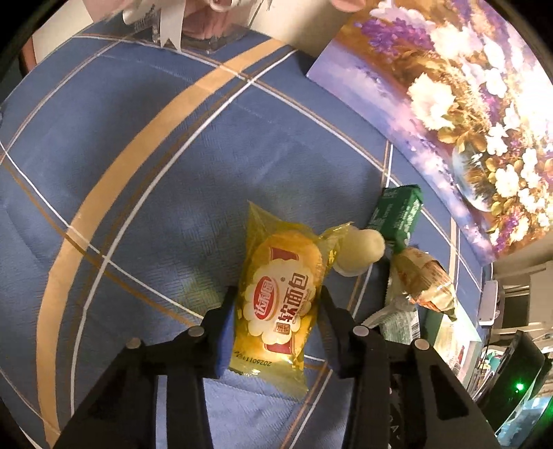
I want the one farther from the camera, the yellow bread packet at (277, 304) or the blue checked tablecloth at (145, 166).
The blue checked tablecloth.
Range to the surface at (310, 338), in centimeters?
15.6 cm.
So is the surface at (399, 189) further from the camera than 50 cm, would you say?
No.
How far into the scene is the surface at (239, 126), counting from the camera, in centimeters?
17.1 cm.
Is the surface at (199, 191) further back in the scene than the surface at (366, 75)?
No.
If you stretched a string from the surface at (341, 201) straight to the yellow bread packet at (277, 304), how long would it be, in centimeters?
12.9 cm.
